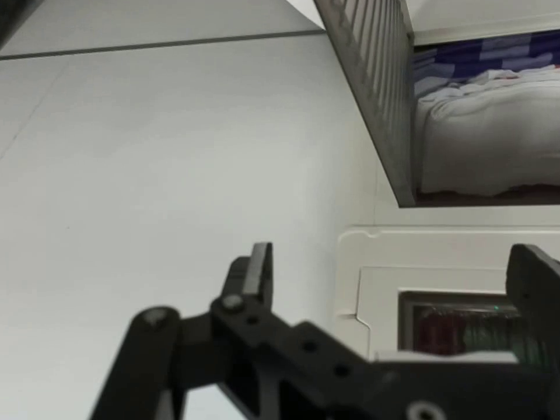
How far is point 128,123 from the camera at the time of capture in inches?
35.95

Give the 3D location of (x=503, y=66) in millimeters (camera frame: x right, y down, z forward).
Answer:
(213, -136, 394)

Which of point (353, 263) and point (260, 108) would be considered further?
point (260, 108)

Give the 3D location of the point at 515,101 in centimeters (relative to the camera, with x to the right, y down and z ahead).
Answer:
(23.2, -10.7, 40.8)

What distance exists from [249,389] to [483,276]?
188 millimetres

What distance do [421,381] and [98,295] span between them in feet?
2.178

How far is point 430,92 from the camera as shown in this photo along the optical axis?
422 mm

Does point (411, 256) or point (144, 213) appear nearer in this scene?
point (411, 256)

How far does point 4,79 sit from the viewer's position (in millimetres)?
1156

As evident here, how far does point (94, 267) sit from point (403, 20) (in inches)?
22.89

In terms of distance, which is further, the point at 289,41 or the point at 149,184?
the point at 289,41

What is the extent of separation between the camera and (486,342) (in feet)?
0.785

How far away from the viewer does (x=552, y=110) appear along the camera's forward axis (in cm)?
41.1

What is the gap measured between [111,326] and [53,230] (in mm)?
250

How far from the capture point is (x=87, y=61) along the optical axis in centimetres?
110.9

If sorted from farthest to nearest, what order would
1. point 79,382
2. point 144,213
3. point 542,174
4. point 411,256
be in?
point 144,213 → point 79,382 → point 542,174 → point 411,256

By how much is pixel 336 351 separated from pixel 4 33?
157.7 centimetres

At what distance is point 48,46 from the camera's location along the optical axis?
3.943ft

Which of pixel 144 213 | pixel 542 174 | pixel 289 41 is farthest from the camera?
pixel 289 41

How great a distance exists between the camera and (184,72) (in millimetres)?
978

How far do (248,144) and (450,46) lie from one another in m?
0.452

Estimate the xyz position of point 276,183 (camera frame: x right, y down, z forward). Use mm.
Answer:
(-5, -45, 720)

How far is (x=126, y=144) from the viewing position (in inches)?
34.30
